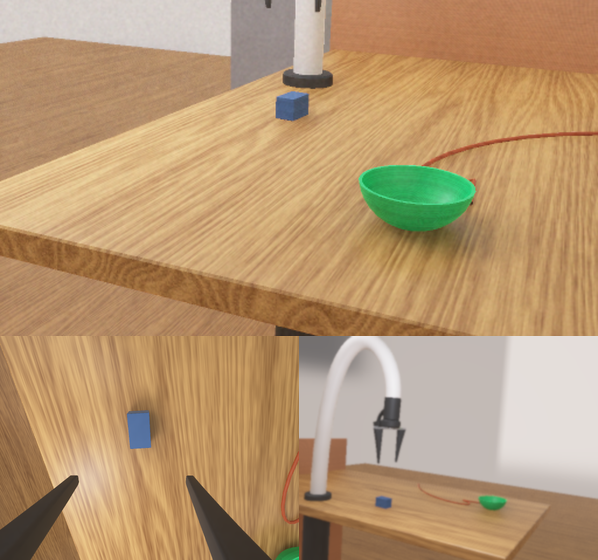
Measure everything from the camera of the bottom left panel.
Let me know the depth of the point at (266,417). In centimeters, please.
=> Maybe 26.3 centimeters.
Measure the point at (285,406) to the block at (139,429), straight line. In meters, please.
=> Estimated: 0.215 meters.
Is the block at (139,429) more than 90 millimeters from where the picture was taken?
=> Yes
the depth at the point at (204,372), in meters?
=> About 0.243 meters.
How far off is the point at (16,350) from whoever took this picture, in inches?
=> The depth is 9.1 inches.
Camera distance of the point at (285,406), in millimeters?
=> I'd estimate 259 millimeters.
